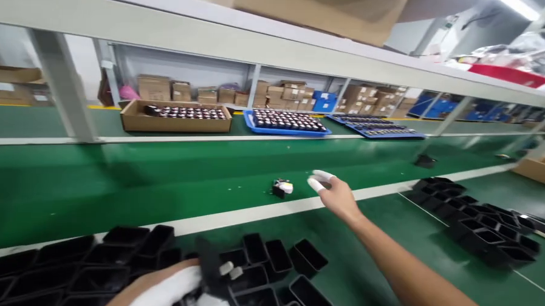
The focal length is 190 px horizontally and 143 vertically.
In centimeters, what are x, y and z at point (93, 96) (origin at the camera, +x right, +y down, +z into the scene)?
(-239.3, -98.8, 231.2)

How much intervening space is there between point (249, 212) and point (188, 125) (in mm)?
516

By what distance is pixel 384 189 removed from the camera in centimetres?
64.9

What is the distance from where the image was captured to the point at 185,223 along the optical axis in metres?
0.401

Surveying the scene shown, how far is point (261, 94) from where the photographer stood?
3.097 meters

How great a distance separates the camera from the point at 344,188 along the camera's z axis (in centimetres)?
38.5

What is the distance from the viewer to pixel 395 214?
55.0cm

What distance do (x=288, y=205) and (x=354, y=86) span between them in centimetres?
445.0

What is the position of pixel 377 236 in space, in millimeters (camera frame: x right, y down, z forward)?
(159, 167, 320)

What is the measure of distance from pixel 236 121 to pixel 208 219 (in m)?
0.681

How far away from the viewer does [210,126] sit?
76.9cm

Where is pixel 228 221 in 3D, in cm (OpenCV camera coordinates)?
(-9.4, 18.7, 41.6)

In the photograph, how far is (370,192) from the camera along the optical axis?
2.072 feet

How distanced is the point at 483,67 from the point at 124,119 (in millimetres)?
1051

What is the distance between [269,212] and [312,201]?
0.390ft

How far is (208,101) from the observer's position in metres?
2.812

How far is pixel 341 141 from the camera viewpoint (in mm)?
1061
